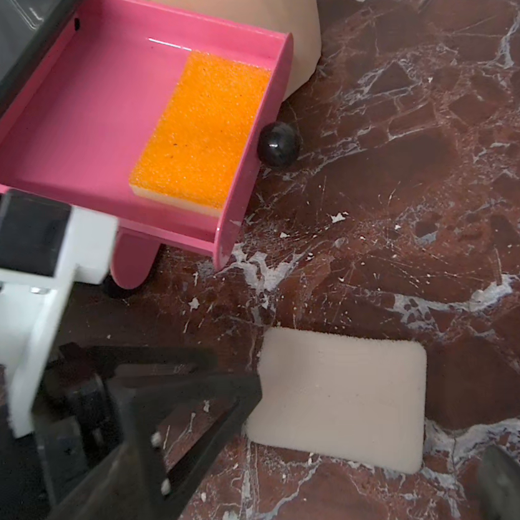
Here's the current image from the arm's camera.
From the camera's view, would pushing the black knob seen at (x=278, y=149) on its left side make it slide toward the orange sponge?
no
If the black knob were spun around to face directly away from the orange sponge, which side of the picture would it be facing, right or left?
right
